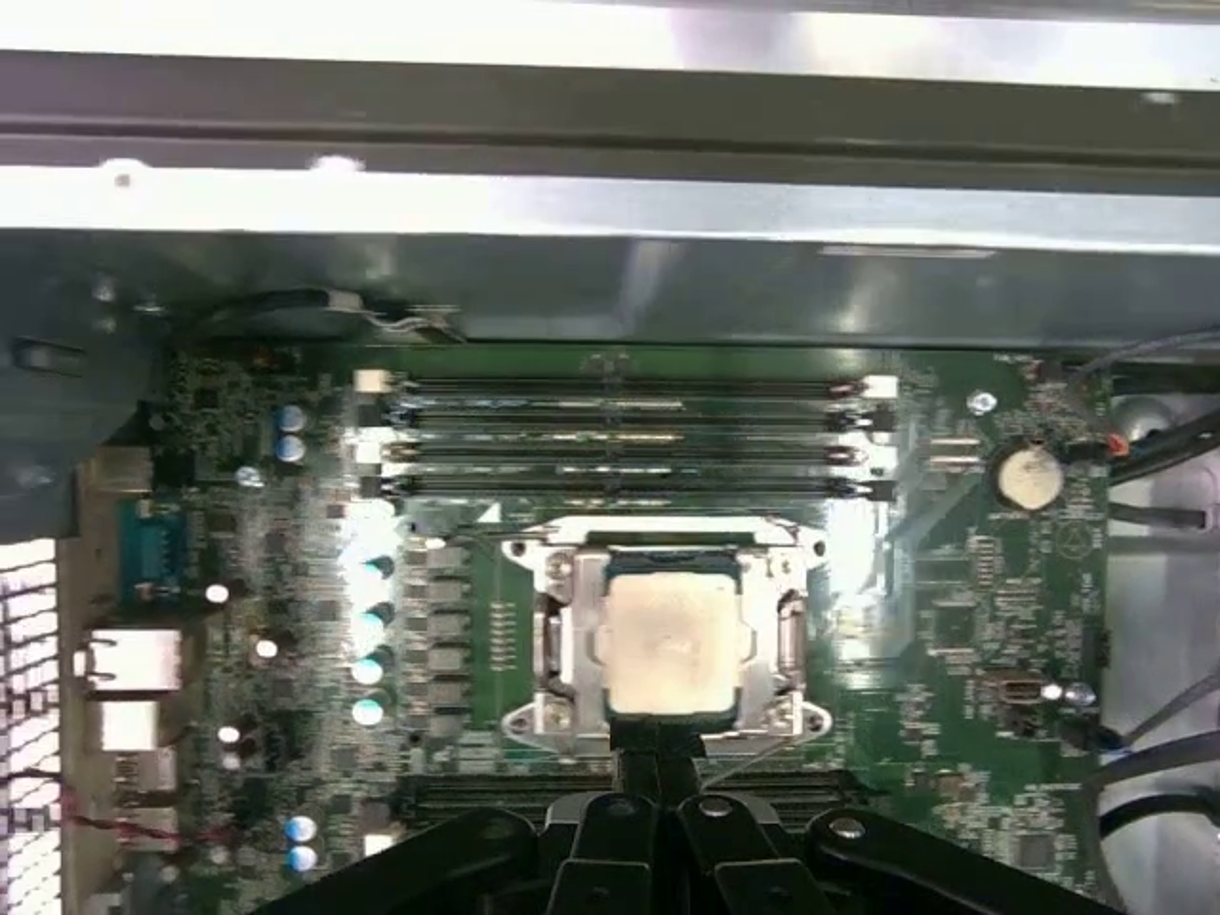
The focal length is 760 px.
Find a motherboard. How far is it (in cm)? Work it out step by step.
Position in the image: (416, 563)
Edges: (107, 629), (1104, 629)
Span in the image = 1104 - 107 = 997 px
Real span ≈ 30.5 cm
Distance from the camera = focal length * real span / span in the image = 760 * 30.5 / 997 = 23.2 cm
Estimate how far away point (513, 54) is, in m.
0.084
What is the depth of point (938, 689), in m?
0.247
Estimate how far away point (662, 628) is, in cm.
23.3
